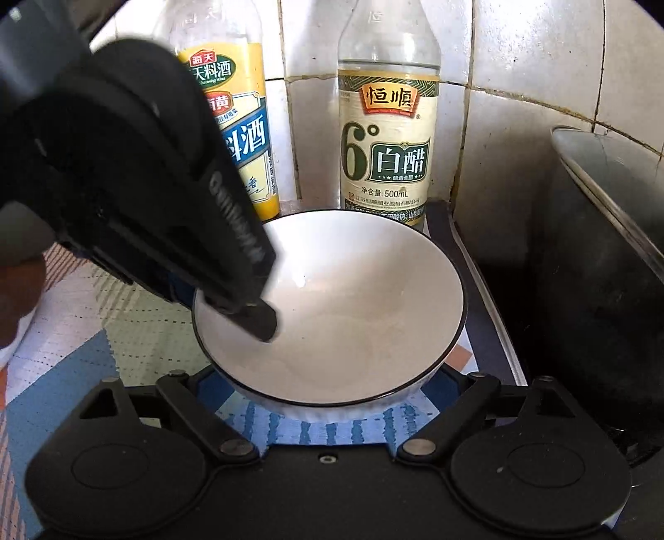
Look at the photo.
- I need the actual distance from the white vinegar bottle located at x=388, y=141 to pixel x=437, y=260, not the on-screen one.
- 8.5 centimetres
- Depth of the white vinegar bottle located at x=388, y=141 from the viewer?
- 16.9 centimetres
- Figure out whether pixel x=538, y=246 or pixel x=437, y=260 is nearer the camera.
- pixel x=437, y=260
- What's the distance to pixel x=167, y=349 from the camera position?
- 17.8 centimetres
